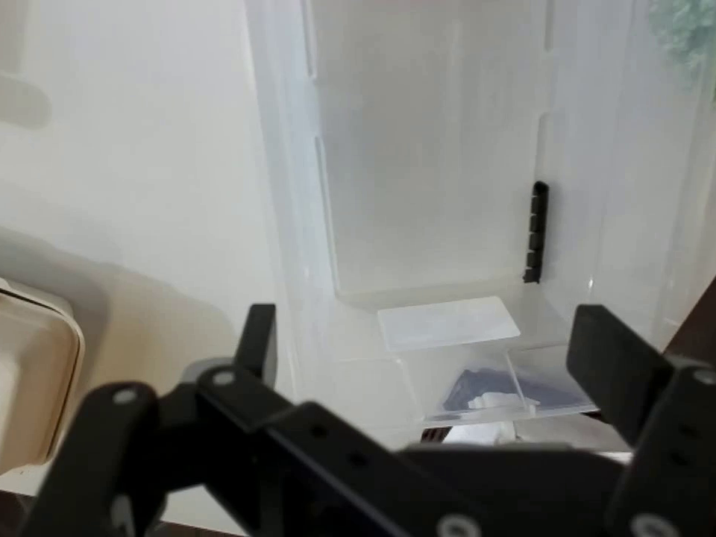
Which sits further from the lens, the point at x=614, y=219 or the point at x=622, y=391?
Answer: point at x=614, y=219
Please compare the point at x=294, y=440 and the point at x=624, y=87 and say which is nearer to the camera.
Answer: point at x=294, y=440
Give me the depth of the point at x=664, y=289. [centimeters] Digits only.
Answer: 42.5
